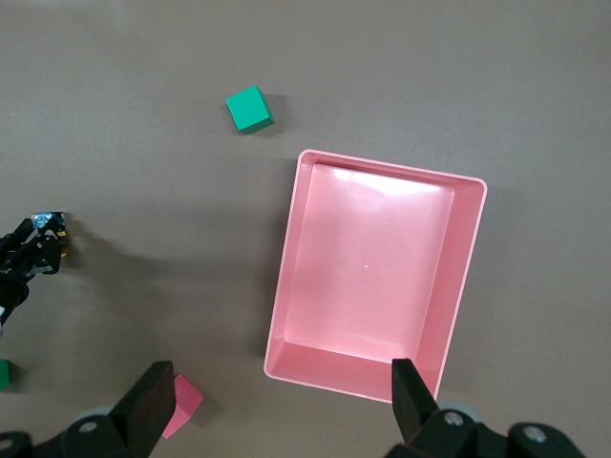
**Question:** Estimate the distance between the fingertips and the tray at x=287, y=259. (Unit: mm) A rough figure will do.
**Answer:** 363 mm.

